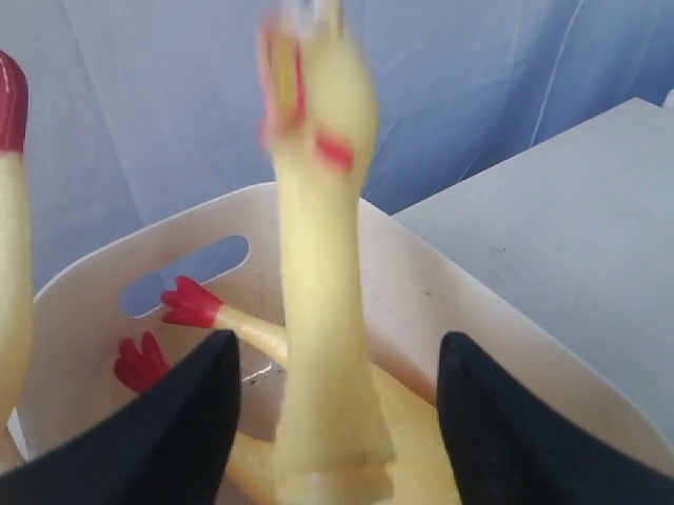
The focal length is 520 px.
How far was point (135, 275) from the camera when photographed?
26.4 cm

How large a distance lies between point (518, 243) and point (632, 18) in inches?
16.24

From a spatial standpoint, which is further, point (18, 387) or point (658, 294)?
point (658, 294)

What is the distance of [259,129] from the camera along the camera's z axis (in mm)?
480

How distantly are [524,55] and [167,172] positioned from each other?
1.405 feet

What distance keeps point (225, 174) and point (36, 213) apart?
0.158m

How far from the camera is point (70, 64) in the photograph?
1.195 feet

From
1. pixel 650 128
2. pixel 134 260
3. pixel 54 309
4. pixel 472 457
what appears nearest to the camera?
pixel 472 457

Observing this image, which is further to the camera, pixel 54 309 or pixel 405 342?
pixel 405 342

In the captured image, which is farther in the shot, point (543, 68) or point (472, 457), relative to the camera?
point (543, 68)

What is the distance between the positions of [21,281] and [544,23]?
0.596 meters

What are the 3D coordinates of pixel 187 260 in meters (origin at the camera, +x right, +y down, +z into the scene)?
(-0.084, 0.018, 0.296)

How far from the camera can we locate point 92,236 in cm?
45.6

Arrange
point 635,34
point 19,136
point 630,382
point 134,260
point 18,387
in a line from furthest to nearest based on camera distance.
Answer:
1. point 635,34
2. point 630,382
3. point 134,260
4. point 19,136
5. point 18,387

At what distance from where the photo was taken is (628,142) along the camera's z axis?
23.51 inches

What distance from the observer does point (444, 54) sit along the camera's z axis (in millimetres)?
547

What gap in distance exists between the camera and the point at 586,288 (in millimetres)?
430

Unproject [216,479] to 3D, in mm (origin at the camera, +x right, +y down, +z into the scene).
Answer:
(-23, 49, 102)

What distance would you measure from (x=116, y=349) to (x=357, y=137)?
18.9 cm

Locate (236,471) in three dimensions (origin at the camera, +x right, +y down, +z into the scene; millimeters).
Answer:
(-47, 115, 247)

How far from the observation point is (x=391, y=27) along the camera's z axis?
1.612 feet

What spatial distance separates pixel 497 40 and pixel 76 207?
45.8 cm

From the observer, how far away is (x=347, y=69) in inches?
6.22
